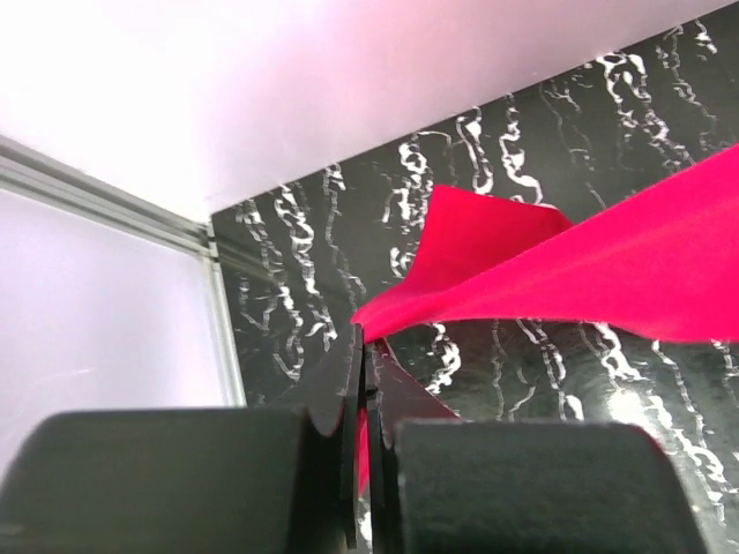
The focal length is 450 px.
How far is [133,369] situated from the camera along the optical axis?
442 mm

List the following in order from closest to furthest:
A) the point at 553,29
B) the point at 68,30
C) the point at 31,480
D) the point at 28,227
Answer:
the point at 31,480
the point at 68,30
the point at 28,227
the point at 553,29

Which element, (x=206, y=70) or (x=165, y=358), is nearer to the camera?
(x=206, y=70)

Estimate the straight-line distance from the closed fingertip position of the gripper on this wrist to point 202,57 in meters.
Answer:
0.298

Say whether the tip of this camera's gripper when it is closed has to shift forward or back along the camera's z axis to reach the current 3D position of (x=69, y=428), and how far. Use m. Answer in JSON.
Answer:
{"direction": "back", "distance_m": 0.116}

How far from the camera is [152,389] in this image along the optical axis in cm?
45.7

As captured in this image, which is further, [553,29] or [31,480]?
[553,29]

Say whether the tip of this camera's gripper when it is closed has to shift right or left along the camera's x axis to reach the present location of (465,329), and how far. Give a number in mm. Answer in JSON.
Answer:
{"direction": "right", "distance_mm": 101}

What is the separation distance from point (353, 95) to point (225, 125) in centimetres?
12.6

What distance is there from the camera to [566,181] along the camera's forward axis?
0.468m

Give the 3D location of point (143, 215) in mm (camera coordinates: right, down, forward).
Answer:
(-258, -75, 507)

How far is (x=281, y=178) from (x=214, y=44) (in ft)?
0.733

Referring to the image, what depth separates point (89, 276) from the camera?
0.424 meters

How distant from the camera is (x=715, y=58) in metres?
0.449

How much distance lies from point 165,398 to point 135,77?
31.0 cm

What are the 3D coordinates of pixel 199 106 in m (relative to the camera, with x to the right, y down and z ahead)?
(-0.151, -0.153, 0.391)

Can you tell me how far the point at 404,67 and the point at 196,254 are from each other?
1.158 feet

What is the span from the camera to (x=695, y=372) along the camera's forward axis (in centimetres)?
40.5

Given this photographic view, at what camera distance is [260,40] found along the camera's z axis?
0.342 metres

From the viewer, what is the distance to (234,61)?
35.4cm

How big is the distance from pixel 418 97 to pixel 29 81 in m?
0.333

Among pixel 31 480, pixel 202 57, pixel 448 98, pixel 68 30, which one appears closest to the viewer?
pixel 31 480

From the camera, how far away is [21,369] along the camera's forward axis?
1.108 ft

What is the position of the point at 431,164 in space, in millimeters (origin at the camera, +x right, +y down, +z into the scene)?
(69, -133, 514)

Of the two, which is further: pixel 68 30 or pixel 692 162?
pixel 692 162

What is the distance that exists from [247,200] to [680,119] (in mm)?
489

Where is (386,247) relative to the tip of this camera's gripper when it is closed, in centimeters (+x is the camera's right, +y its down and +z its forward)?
(1.9, -5.7, 36.2)
